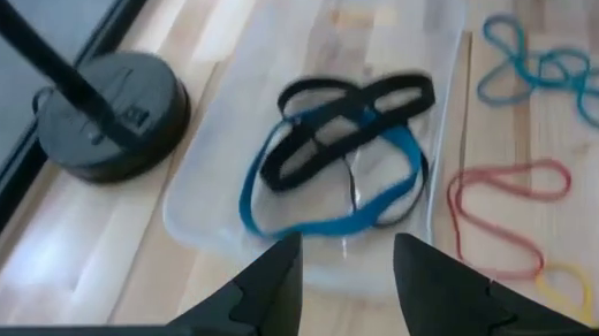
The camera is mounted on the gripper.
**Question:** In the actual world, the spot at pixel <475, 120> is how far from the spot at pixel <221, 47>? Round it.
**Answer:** 0.25 m.

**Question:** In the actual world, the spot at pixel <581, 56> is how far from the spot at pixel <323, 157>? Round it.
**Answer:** 0.22 m.

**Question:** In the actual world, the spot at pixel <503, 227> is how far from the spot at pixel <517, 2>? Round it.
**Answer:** 0.22 m.

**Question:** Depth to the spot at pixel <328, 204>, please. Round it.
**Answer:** 0.27 m.

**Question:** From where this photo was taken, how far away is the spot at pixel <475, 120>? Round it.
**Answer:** 0.28 m.

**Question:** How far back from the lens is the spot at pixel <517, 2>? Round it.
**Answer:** 0.33 m.

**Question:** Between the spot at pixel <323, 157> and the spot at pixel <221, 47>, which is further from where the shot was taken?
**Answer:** The spot at pixel <221, 47>.

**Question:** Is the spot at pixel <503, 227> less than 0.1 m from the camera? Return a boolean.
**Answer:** False

